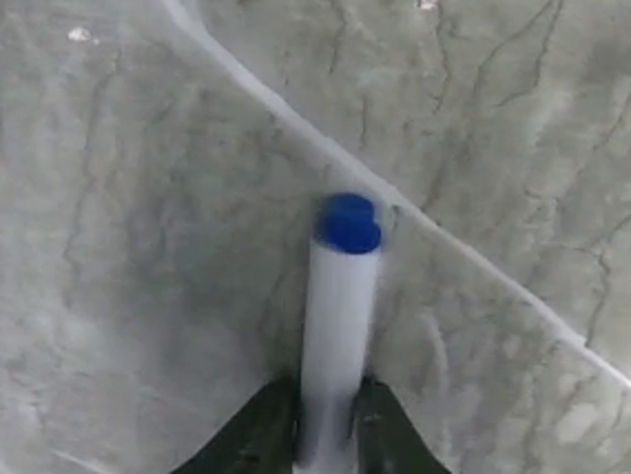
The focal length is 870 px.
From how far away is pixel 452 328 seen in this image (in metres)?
0.14

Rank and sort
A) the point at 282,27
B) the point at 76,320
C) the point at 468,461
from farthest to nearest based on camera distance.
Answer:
the point at 468,461 > the point at 76,320 > the point at 282,27

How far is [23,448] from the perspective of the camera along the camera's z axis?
154 mm

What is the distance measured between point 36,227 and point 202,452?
45mm

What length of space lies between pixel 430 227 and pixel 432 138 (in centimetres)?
1.5

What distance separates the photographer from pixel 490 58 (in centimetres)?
11.6

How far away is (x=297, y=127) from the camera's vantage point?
0.12m

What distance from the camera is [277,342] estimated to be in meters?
0.14

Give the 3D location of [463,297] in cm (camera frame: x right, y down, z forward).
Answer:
(2.4, 1.0, 13.8)

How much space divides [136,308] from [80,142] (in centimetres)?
2.9

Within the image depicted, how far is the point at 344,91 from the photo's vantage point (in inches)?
4.65

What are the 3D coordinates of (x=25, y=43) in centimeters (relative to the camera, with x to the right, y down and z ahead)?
(-3.7, -2.4, 11.4)

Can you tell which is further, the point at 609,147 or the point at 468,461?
the point at 468,461

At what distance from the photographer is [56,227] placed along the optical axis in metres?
0.13

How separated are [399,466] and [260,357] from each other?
0.05m

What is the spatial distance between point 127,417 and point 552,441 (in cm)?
7.7

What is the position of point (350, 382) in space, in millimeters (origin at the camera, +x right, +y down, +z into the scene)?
(6, 24, 141)

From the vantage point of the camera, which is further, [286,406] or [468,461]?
[468,461]

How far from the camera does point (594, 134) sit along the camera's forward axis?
122 millimetres

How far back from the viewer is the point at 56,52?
0.11 m

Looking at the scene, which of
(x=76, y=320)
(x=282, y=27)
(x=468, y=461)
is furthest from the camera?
(x=468, y=461)

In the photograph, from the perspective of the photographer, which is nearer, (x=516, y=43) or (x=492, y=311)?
(x=516, y=43)
